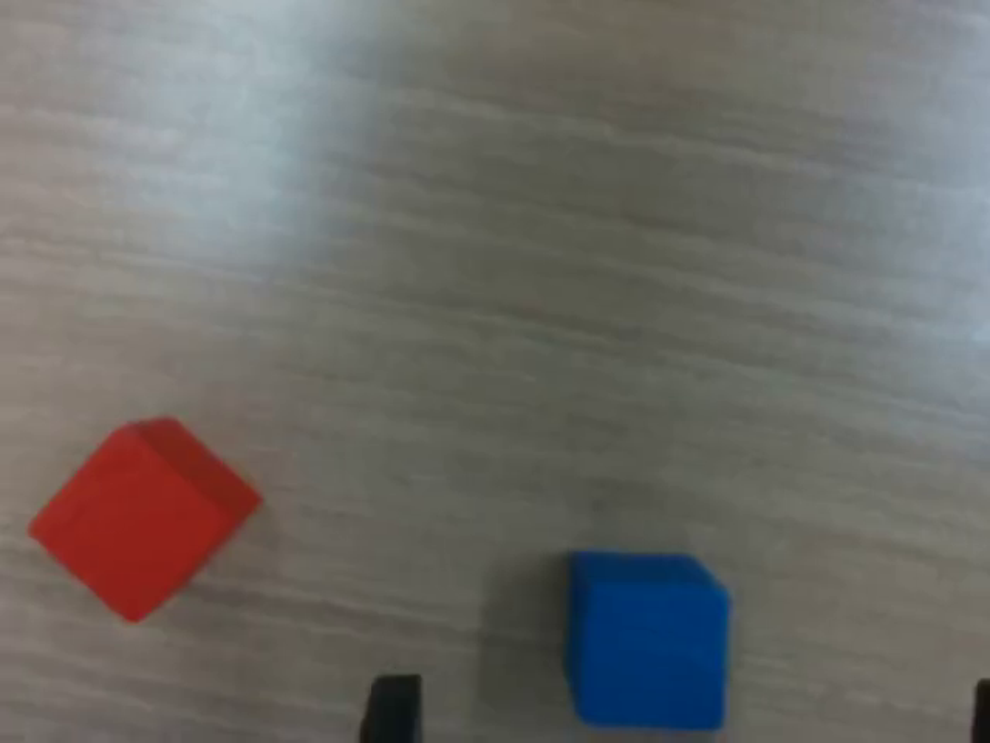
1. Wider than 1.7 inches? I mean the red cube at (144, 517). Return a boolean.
false
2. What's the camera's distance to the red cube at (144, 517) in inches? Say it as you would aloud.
seven inches
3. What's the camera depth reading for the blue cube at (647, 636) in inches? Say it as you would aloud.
seven inches
